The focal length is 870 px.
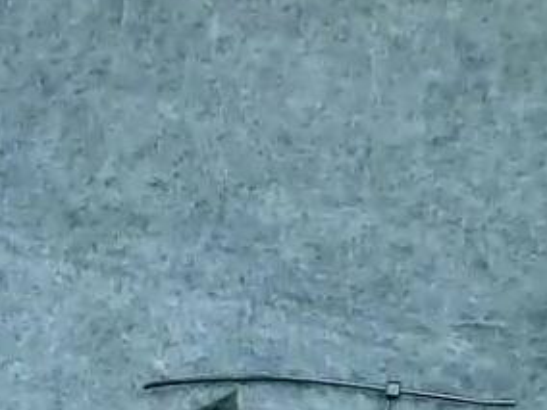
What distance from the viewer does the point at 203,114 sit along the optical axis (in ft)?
0.900

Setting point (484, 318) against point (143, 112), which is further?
point (143, 112)

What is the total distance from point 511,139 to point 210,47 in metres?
0.096

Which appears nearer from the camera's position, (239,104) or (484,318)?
(484,318)

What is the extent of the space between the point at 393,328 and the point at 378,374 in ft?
0.047

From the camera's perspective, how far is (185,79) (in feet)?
0.910

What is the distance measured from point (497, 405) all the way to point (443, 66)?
100 millimetres

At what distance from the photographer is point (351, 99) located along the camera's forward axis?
0.266 metres

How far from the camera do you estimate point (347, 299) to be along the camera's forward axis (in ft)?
0.837

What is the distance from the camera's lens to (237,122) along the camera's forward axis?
0.271m

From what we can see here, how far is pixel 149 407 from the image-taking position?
261 millimetres

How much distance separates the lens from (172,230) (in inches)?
10.61

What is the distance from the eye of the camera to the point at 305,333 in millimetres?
256

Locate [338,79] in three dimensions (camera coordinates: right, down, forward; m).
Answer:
(0.019, -0.037, 0.268)

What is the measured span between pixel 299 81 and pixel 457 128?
5.0 cm

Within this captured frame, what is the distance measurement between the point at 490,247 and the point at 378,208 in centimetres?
3.4

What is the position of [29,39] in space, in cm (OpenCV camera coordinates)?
(-8.0, -5.4, 29.0)

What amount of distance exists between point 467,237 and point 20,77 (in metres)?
0.152

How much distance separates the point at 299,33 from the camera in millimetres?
273

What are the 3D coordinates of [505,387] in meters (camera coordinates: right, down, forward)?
(0.065, 0.051, 0.242)
